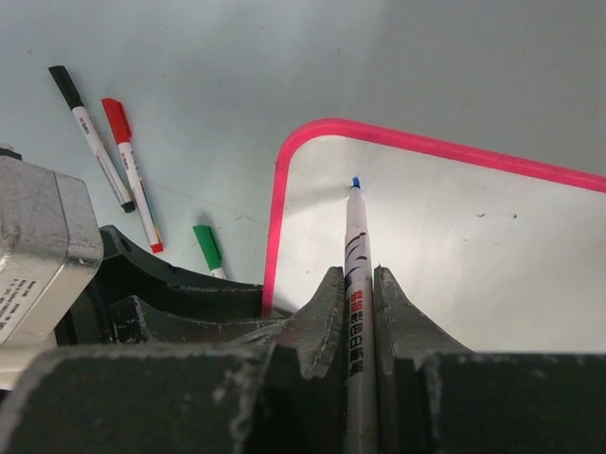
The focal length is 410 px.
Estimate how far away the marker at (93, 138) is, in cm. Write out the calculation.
Actual span ≈ 14.3 cm
Edges: (55, 66), (131, 211)
Apparent span = √((131 - 55)² + (211 - 66)²) = 164 px
Depth = focal length · actual span / apparent span = 410 · 14.3 / 164 = 35.8 cm
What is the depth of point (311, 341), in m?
0.079
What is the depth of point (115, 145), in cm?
35.9
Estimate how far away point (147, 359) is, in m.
0.034
